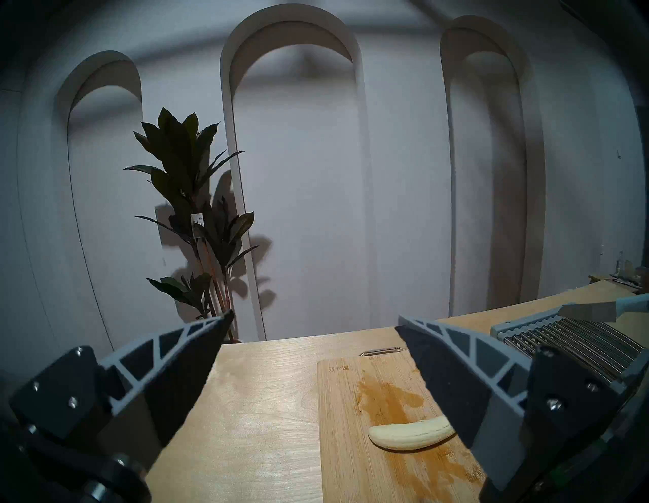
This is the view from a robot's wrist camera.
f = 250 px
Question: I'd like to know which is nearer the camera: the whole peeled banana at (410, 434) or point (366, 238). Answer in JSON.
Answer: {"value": "whole peeled banana at (410, 434)"}

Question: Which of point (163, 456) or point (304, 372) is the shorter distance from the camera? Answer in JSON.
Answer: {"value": "point (163, 456)"}

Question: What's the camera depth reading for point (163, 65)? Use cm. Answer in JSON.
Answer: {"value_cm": 118.8}

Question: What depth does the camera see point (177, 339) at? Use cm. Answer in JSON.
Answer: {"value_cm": 8.3}

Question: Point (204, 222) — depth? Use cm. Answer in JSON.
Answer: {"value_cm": 127.9}

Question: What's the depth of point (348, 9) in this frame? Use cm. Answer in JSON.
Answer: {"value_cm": 119.5}

